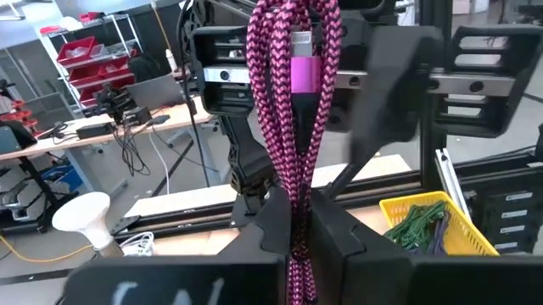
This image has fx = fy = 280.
### Tell me if the point at (355, 226) is nearer to the camera than 5.7 centimeters. Format: JSON
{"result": false}

### Can you tell how far the point at (131, 185) is from the camera, in centimeters? Format: JSON
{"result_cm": 285}

### Depth to the point at (34, 138), please. (Unit: centimeters) Format: JSON
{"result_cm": 210}

### Compute the depth of the point at (63, 63) in camera coordinates. (Unit: centimeters) Format: JSON
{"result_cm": 409}

### Where along the depth axis is the point at (187, 17), counting from the camera, in centimeters? Format: JSON
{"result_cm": 42}

### How far away from the viewer does the point at (445, 246) sit, in centimeters? Format: JSON
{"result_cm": 44}

### Could you estimate how far the point at (329, 24) is from the camera, in centimeters? Format: JSON
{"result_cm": 8}

### What distance is there between the point at (355, 226) and the point at (329, 24), in centimeters? Format: JSON
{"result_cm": 6}

